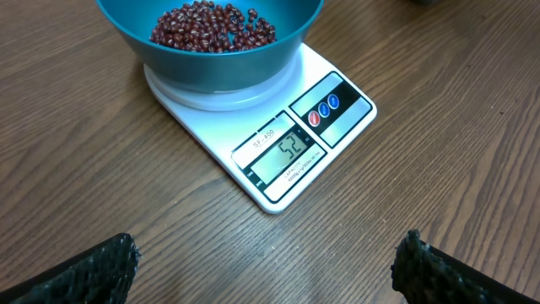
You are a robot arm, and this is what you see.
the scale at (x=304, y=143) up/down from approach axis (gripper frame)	down 0.026 metres
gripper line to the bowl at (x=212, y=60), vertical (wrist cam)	up 0.049 metres
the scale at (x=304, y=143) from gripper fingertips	0.153 metres
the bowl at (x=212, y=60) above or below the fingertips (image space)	above
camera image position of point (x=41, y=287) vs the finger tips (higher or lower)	lower
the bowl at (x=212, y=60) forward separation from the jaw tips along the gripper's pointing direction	0.105 metres
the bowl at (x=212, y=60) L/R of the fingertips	left
